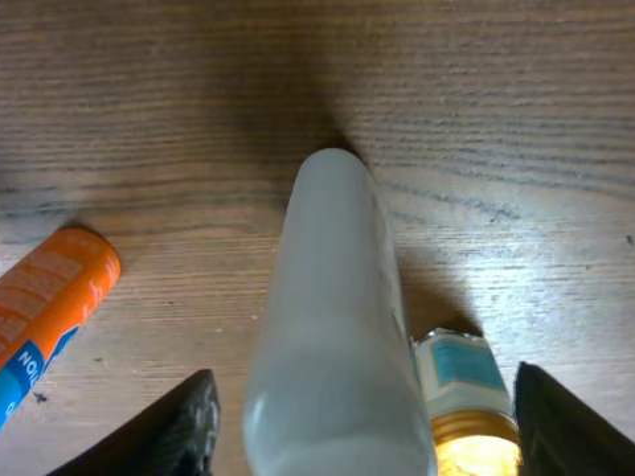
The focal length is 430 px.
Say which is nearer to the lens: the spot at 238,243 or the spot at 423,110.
The spot at 423,110
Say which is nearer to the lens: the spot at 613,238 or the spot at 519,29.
The spot at 519,29
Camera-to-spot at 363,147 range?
14.2 cm
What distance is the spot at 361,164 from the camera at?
14.2 cm
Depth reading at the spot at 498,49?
12.5 cm
